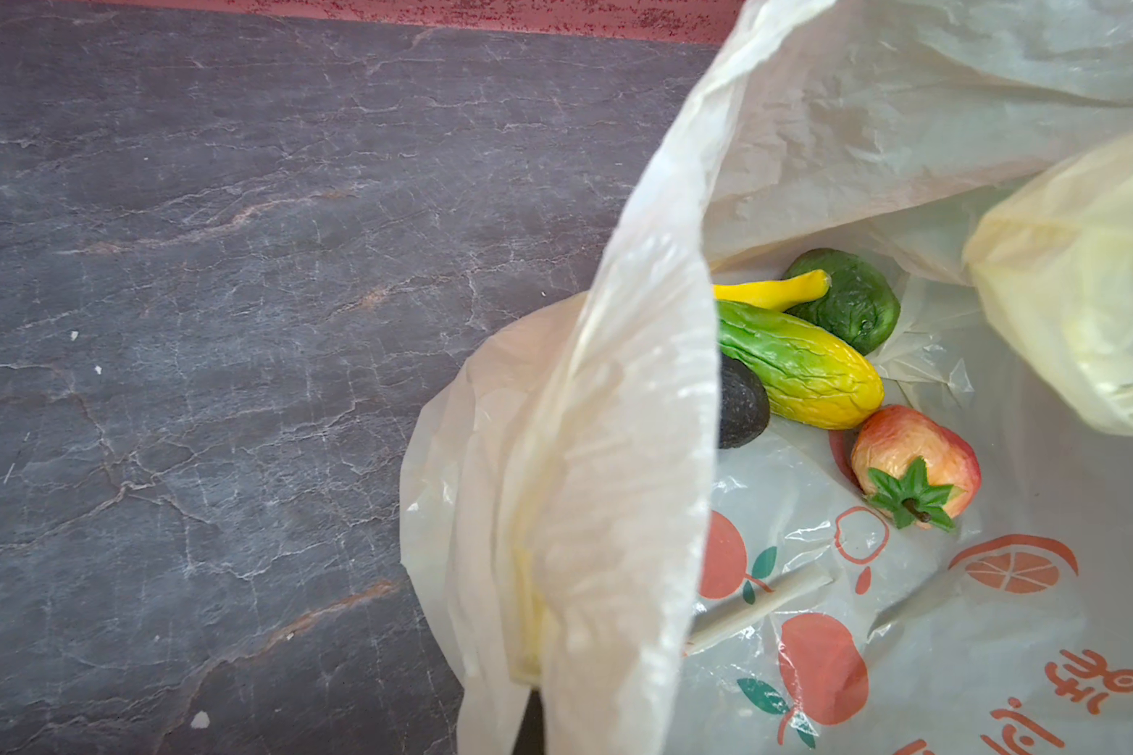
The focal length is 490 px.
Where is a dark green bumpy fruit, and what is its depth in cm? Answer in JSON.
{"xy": [848, 301], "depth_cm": 28.6}
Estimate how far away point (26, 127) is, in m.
0.345
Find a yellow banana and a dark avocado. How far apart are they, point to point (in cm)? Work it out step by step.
Yellow banana: pixel (772, 288), depth ≈ 28.9 cm
Dark avocado: pixel (739, 406), depth ≈ 24.5 cm
Offset across the image ≈ 7.3 cm
Depth offset = 28.9 − 24.5 = 4.4 cm
Total distance = √(offset across the image² + depth offset²) = √(7.3² + 4.4²) = 8.5 cm
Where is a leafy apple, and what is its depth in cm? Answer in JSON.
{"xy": [915, 459], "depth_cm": 24.5}
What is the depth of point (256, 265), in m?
0.310
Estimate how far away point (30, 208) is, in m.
0.309
